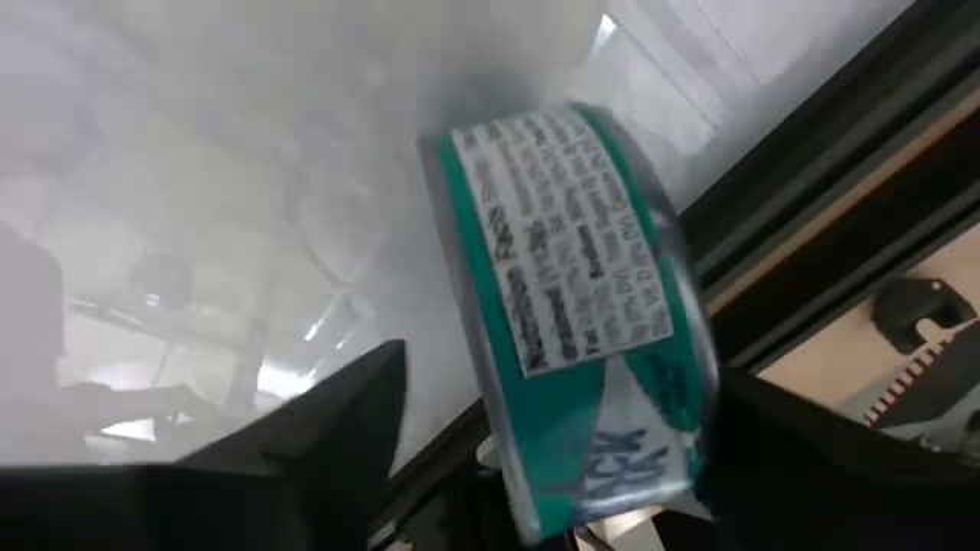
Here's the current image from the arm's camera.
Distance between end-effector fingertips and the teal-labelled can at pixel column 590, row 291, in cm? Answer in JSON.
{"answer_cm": 4.2}
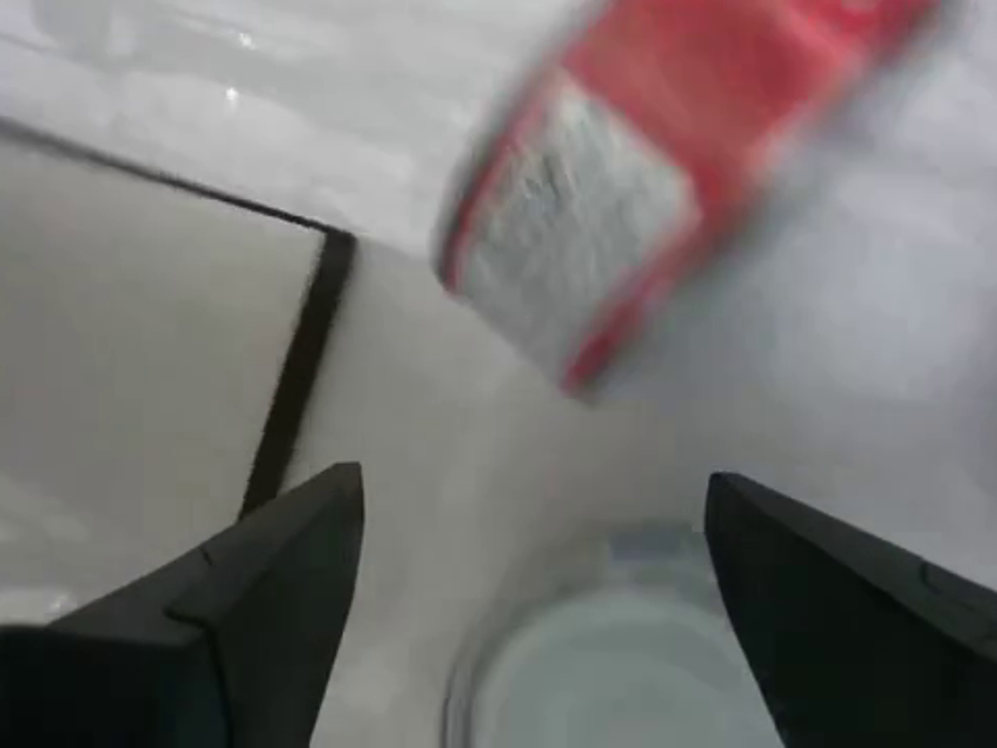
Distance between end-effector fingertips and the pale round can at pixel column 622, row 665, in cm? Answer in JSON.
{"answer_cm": 5.3}
